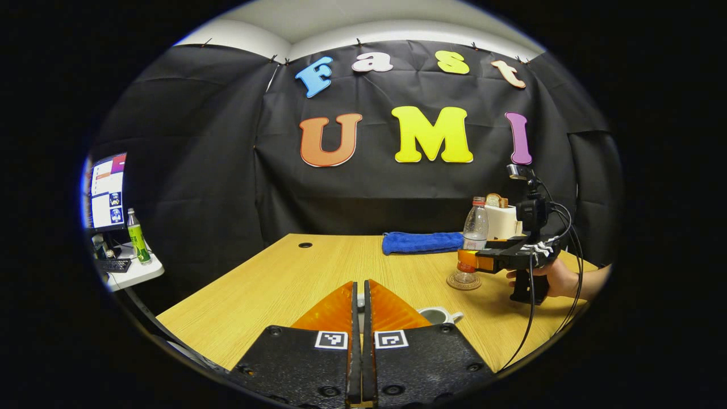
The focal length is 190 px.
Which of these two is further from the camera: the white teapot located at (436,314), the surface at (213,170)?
the surface at (213,170)

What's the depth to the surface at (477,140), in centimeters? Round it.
61 centimeters

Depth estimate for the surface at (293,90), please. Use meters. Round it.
0.74 meters

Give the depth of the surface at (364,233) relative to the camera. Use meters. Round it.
0.75 meters

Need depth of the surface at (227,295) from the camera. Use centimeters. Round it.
26 centimeters

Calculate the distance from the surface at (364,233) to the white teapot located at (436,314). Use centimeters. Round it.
56 centimeters

